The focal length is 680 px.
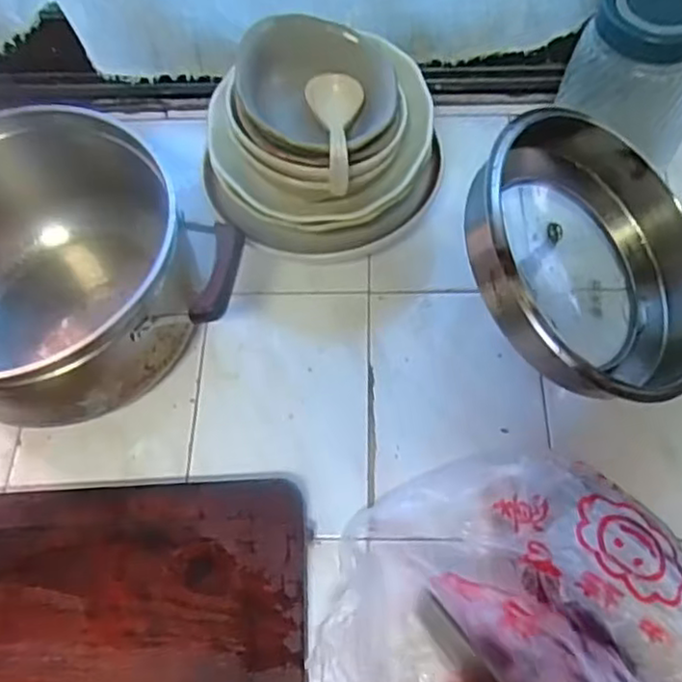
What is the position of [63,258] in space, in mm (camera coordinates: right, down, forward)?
(-268, -80, 665)

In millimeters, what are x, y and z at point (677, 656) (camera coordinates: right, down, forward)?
(218, 204, 439)

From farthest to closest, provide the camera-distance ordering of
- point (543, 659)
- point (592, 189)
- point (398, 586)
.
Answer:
point (592, 189) > point (398, 586) > point (543, 659)

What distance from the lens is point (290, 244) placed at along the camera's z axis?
0.627 meters

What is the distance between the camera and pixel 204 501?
1.758ft

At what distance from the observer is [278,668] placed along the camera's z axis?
0.474 metres

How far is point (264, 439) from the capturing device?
0.582 meters

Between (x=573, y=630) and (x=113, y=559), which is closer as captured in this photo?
(x=573, y=630)

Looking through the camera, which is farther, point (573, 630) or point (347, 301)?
point (347, 301)

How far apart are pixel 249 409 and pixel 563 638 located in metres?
0.302

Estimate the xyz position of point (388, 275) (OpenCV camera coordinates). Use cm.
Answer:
(4.5, -6.1, 64.5)

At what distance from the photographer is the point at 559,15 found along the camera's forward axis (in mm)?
618

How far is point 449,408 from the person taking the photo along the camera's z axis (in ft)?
1.890

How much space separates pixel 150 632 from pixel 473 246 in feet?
1.189

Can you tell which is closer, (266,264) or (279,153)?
(279,153)

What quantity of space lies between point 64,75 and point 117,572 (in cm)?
51.7

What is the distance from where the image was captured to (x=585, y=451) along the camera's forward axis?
0.556m

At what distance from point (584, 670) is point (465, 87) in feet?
1.838

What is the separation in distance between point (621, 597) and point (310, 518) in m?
0.232

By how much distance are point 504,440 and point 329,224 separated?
0.754 feet

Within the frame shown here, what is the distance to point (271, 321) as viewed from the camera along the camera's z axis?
0.633 metres

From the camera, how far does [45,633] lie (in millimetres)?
495

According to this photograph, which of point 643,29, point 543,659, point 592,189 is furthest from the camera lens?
point 592,189
